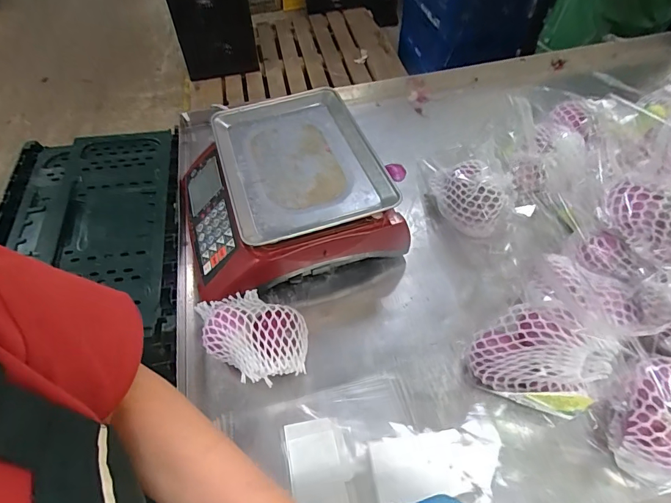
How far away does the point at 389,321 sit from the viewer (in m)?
0.651

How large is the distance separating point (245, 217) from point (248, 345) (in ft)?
0.629

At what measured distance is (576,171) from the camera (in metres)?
0.713

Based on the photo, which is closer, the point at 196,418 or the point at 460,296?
the point at 196,418

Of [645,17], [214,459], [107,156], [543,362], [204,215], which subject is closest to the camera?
[214,459]

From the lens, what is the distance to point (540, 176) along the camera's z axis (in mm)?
707

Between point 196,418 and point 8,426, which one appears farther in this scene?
point 196,418

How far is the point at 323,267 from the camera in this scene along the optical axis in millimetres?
645

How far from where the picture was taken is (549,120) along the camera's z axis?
817 mm

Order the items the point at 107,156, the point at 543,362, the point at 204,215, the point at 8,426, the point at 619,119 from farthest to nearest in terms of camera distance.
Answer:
the point at 107,156, the point at 204,215, the point at 619,119, the point at 543,362, the point at 8,426

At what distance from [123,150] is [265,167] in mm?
590

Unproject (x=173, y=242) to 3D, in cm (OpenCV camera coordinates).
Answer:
(-33.1, -1.8, 82.0)

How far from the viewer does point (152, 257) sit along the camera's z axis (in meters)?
0.808

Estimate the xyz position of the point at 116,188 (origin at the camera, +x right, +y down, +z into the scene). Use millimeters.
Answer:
(-531, -153, 962)

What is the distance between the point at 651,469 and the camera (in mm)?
485

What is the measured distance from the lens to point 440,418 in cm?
55.2

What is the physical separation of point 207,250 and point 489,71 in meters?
0.815

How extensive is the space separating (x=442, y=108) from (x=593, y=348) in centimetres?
70.2

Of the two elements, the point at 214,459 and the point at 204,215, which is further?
the point at 204,215

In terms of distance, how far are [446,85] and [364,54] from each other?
1.860 metres

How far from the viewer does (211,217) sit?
697 millimetres

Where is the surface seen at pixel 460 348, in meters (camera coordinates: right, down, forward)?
(0.177, 0.140, 0.609)

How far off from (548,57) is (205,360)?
103.4 centimetres
